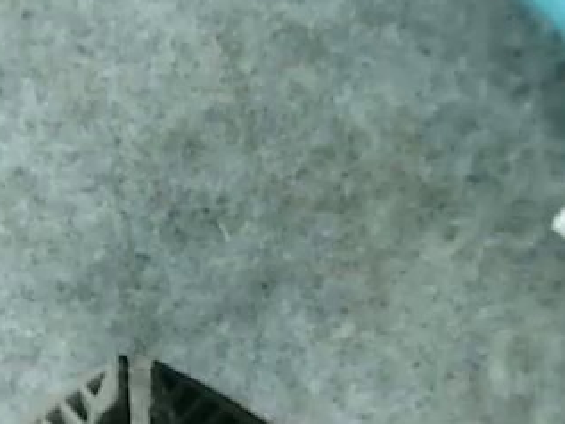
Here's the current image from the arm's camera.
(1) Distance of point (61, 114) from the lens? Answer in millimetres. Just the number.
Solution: 132
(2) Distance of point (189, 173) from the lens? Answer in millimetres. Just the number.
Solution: 136
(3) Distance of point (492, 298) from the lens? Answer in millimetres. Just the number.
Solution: 146
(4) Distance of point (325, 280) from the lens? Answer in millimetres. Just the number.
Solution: 142
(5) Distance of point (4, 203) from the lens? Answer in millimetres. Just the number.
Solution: 134
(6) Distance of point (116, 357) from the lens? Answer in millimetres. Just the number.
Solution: 139
